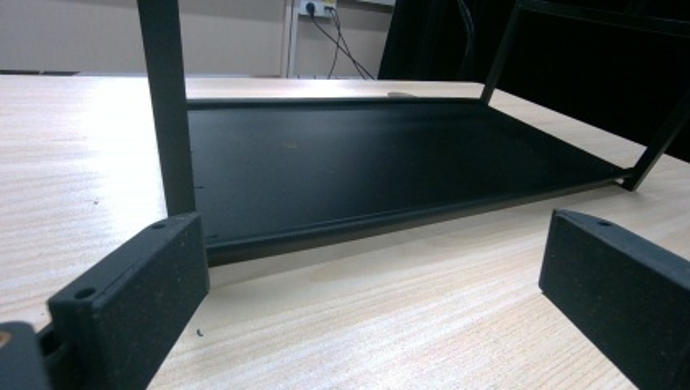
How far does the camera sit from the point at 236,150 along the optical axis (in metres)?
0.312

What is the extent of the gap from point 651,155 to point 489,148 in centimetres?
15.0

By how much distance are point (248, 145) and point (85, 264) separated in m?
0.166

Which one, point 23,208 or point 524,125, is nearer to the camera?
point 23,208

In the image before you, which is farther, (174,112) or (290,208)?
(290,208)

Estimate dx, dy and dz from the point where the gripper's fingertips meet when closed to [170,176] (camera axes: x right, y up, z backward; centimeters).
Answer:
(-8.2, 1.5, -3.2)

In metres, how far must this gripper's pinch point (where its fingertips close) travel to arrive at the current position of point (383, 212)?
0.133

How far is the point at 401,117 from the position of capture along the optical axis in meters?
0.460

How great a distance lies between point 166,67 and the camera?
122 millimetres

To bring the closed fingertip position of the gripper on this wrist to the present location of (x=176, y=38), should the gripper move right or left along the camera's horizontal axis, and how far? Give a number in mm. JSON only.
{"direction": "left", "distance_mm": 66}

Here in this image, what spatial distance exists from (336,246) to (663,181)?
0.432 meters

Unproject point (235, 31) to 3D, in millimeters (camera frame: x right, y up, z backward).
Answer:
(-412, 617, -1325)

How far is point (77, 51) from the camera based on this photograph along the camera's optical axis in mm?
1186

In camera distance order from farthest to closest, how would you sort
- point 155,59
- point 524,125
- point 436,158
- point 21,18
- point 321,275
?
point 21,18 → point 524,125 → point 436,158 → point 321,275 → point 155,59

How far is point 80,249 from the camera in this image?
198mm

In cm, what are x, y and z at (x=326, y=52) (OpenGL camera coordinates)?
(-7.8, 61.2, -151.5)

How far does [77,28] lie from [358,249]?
1410mm

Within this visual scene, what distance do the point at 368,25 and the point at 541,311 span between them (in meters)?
1.554

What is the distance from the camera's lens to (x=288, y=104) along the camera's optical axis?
0.431 metres

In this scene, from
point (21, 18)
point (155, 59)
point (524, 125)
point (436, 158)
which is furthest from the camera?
point (21, 18)

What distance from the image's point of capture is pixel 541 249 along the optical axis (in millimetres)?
255

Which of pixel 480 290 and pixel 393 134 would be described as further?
pixel 393 134

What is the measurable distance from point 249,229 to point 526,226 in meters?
0.215

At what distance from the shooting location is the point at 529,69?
1069mm

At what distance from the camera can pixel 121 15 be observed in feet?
3.881

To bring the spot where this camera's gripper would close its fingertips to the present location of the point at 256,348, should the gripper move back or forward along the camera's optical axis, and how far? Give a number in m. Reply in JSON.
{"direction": "forward", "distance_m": 0.045}

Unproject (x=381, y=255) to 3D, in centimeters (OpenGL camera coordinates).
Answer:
(2.4, -3.9, -22.7)
